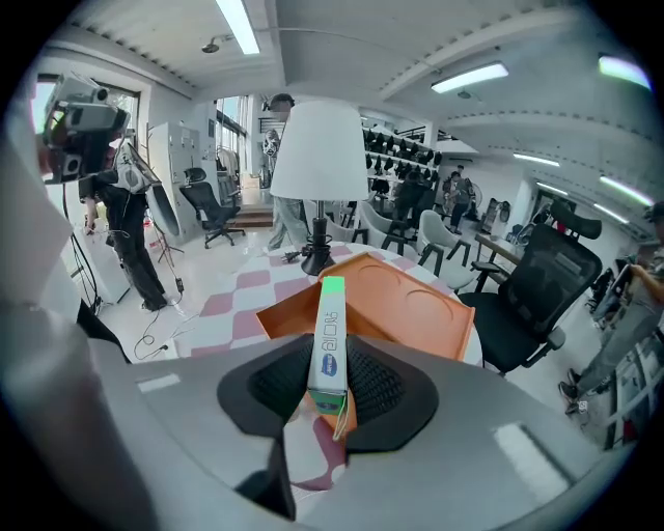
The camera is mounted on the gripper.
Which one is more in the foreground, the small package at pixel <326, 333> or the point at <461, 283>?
That's the small package at pixel <326, 333>.
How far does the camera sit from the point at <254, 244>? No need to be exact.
It's about 215 centimetres away.
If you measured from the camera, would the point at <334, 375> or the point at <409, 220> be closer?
It's the point at <334, 375>.
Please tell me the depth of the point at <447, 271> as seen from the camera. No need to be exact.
It's about 100 centimetres away.
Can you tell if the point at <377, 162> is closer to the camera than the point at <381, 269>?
No.
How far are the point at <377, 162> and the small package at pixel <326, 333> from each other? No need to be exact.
It comes to 322 centimetres.
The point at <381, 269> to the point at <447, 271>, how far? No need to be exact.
My estimate is 102 centimetres.
